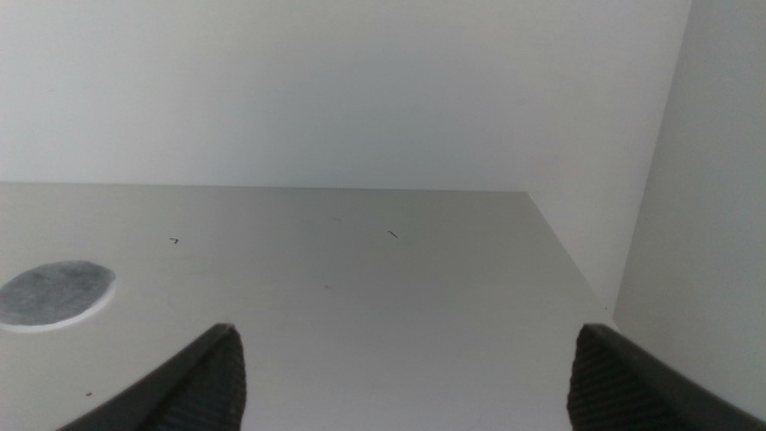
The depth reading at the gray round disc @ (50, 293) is 17.2 inches.
